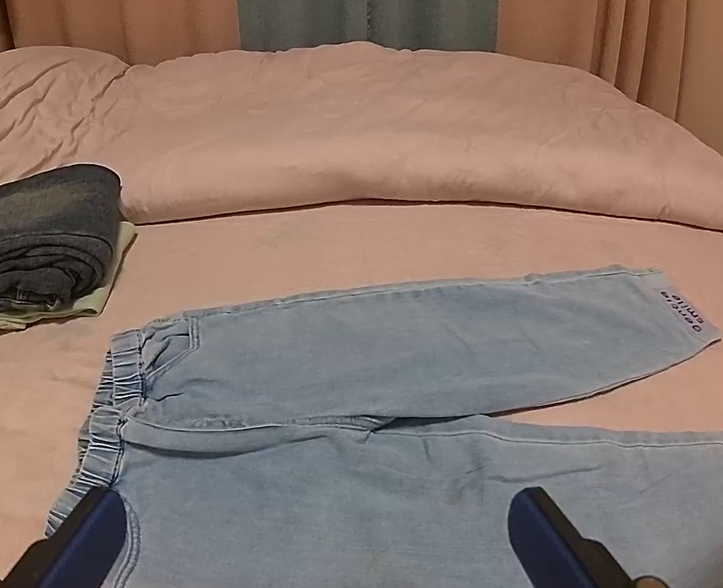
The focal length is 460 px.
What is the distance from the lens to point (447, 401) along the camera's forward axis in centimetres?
34.5

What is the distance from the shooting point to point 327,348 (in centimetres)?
39.1

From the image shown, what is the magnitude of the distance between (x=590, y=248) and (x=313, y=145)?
15.00 inches

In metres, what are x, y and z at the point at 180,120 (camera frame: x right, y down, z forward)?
(-0.313, -0.321, 0.729)

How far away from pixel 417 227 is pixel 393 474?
330 mm

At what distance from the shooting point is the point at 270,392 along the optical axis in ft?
1.144

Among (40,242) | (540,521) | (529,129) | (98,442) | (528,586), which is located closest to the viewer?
(540,521)

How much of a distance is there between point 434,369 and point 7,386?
42.6 centimetres

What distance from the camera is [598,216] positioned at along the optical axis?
607 millimetres

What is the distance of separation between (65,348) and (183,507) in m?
0.245

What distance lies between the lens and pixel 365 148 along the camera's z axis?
572mm

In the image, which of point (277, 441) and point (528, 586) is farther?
point (277, 441)

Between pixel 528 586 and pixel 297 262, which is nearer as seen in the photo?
pixel 528 586

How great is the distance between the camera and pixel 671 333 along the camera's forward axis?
421 mm

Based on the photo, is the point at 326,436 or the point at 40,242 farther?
the point at 40,242

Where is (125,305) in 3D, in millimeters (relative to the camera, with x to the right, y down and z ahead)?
(-255, 6, 446)

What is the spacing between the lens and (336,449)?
0.309 meters

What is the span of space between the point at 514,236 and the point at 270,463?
0.405m

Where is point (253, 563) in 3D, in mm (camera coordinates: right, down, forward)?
(-67, 169, 244)

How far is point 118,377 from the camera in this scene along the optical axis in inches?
13.79

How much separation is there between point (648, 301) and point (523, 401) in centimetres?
25.1

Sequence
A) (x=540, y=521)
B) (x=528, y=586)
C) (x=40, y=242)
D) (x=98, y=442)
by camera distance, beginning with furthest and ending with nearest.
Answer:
(x=40, y=242) > (x=98, y=442) > (x=528, y=586) > (x=540, y=521)

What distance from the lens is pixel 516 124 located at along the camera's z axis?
0.675 m
